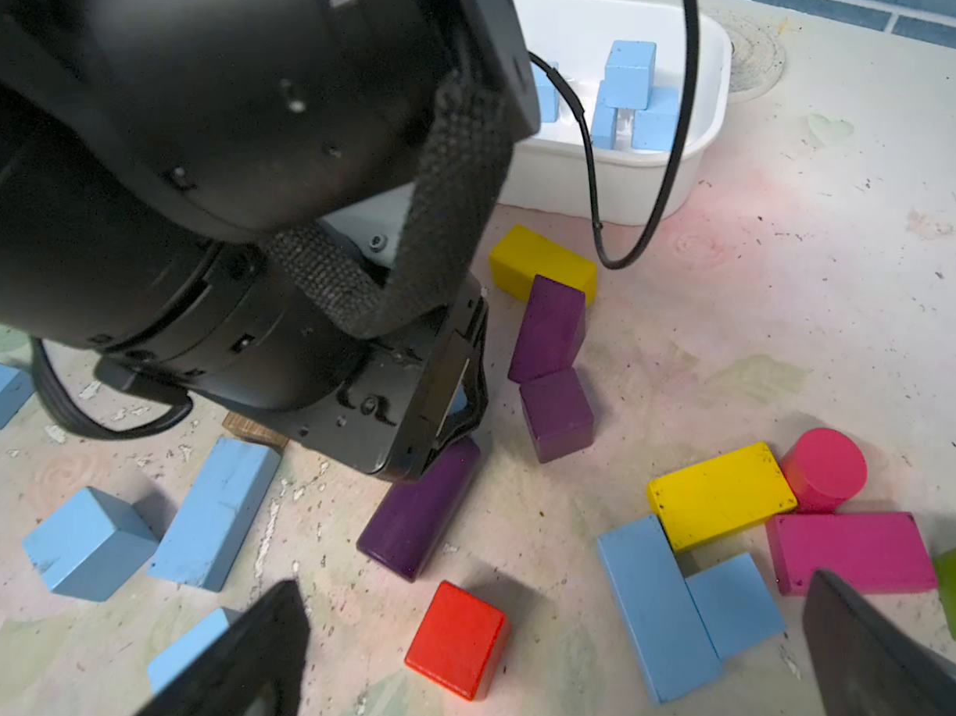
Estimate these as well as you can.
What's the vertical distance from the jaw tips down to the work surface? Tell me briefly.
The drop is 15.3 cm.
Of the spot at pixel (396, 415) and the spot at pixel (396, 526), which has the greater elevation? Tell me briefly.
It's the spot at pixel (396, 415).
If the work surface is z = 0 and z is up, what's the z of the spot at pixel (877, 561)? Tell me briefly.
Its height is 1.8 cm.
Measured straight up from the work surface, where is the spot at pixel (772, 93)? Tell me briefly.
It's 0.0 cm up.
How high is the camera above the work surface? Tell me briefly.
It's 26.0 cm up.
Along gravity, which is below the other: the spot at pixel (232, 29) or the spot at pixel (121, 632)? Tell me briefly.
It's the spot at pixel (121, 632).
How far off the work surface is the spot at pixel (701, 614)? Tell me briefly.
Its height is 1.7 cm.
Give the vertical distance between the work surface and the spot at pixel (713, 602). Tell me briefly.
It's 1.7 cm up.
